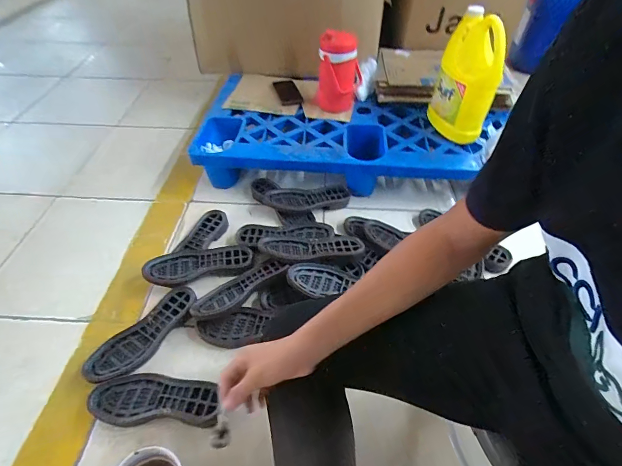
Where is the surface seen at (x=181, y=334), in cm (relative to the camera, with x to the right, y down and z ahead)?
(-27.9, 21.8, 75.8)

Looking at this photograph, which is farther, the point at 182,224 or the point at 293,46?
the point at 293,46

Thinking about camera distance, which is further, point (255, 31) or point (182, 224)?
point (255, 31)

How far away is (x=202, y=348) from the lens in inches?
28.88

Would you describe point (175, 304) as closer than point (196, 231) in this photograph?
Yes

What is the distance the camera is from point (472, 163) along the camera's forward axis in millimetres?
942

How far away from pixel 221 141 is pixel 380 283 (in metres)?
0.78

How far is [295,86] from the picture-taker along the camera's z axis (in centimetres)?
123.1

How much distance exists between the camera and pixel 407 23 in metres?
1.19

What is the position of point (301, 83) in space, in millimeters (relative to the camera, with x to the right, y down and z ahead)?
(-32, -525, 1240)

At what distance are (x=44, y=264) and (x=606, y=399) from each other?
1.08 meters

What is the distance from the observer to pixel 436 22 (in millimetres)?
1194

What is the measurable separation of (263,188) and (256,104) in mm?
303

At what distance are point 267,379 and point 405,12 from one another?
1.25 meters

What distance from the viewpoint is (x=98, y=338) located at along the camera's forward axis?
75.6 cm

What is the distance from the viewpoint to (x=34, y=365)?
2.378ft

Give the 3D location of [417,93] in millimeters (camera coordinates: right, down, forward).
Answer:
(340, -444, 1125)

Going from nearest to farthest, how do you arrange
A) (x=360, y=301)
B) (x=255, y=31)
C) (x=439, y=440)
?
(x=360, y=301), (x=439, y=440), (x=255, y=31)

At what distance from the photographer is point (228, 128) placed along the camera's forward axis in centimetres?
109.5

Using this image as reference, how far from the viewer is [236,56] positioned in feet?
4.38

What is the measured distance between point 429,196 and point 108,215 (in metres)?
0.93

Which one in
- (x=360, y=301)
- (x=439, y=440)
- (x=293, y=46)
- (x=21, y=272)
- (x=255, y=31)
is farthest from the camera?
(x=293, y=46)

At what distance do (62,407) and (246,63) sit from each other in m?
1.26
